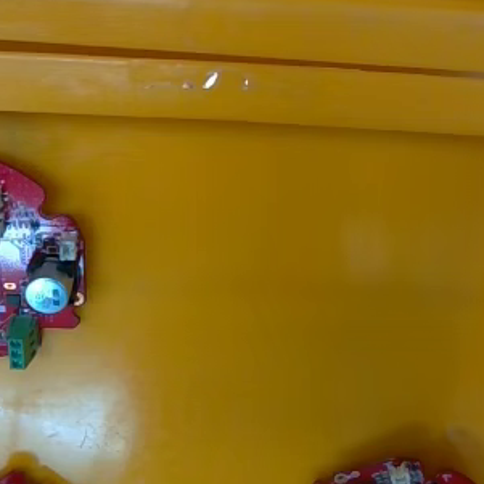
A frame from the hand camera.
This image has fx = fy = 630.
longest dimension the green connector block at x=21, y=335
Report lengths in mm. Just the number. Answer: 20
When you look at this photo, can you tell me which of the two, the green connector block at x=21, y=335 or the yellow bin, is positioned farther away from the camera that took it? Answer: green connector block
